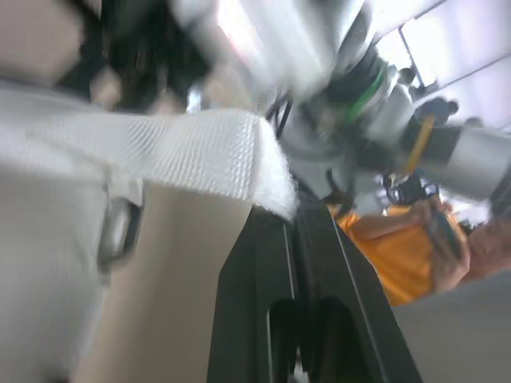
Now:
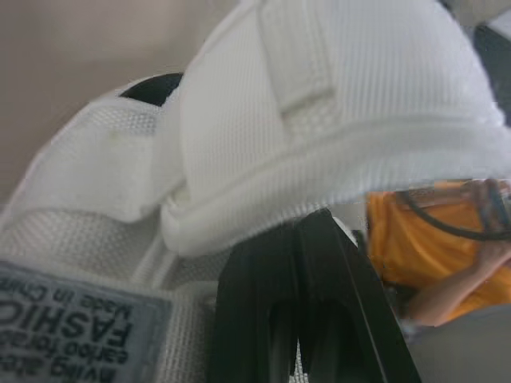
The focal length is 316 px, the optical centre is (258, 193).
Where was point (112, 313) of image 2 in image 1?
out of view
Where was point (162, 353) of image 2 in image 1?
out of view
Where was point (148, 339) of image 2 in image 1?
out of view
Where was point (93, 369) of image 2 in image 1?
out of view
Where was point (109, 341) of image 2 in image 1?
out of view
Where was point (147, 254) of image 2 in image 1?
out of view
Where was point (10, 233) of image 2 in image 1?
out of view
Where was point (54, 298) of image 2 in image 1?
out of view
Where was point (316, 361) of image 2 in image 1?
on the gripper
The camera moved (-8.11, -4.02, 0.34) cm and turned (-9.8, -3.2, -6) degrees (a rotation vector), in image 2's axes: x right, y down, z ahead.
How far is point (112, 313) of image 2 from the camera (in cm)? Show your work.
Same point in image 1: out of view, so can't triangulate
Depth ≈ 6.0 cm
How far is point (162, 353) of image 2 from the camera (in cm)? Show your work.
Same point in image 1: out of view, so can't triangulate
Depth ≈ 6.0 cm
